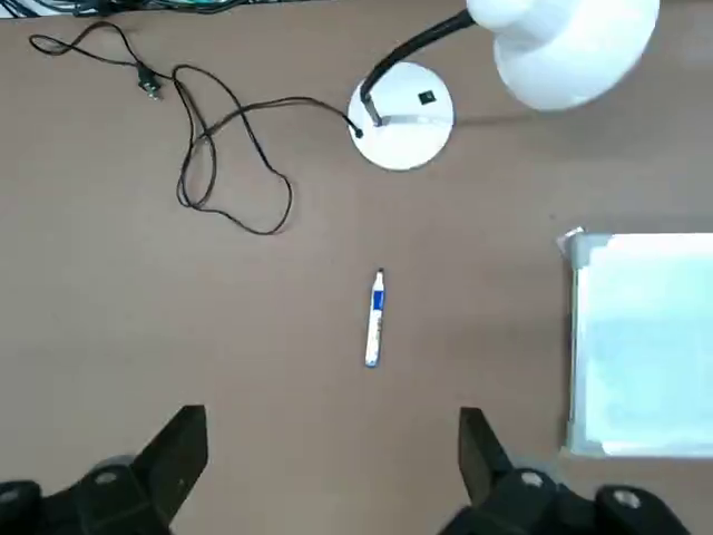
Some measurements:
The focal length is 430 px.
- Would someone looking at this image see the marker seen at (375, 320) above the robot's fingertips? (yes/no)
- Yes.
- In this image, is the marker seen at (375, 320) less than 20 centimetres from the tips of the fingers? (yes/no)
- No.
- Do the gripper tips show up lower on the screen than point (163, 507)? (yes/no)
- No.
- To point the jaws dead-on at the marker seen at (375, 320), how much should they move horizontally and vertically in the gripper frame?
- Right 2.5 centimetres and down 6.8 centimetres.
